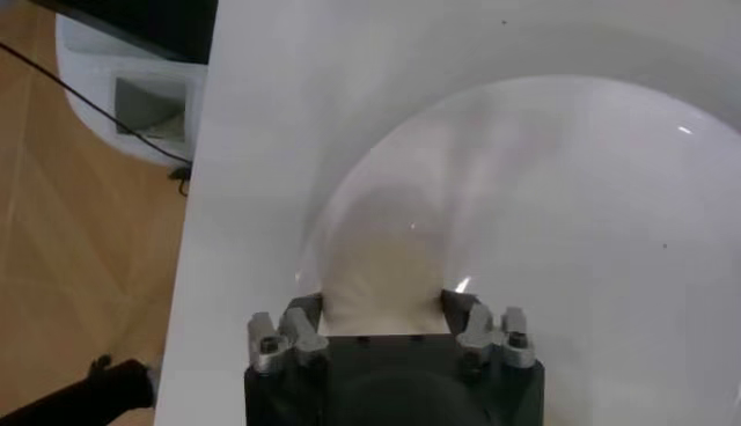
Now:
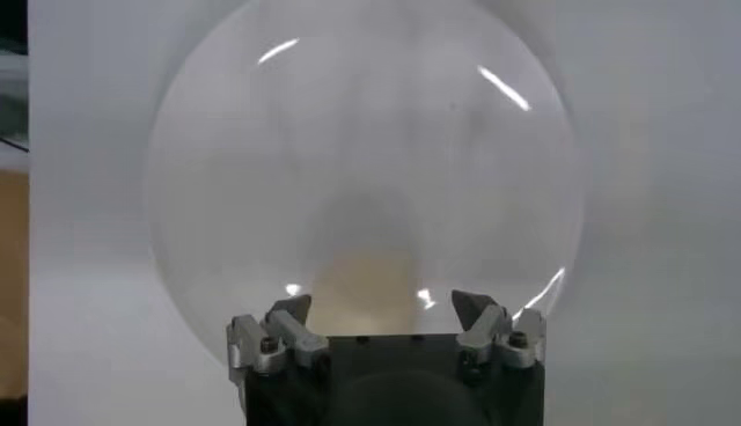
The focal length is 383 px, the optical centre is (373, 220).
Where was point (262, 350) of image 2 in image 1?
on the gripper
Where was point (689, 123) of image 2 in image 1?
out of view
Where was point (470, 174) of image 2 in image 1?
[674, 328]
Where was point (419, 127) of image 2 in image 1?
[616, 260]
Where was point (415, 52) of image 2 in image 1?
[630, 170]
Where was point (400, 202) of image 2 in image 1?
[575, 344]
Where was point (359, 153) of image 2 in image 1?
[535, 278]
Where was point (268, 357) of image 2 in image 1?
on the gripper
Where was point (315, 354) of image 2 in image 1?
on the gripper
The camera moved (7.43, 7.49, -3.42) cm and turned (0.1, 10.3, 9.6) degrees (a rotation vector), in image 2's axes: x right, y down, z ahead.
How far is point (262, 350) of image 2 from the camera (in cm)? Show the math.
In image 1: it moves with the camera, so can't triangulate
Depth ~ 15.3 cm
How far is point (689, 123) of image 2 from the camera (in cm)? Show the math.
In image 1: out of view, so can't triangulate
Depth ~ 31.6 cm
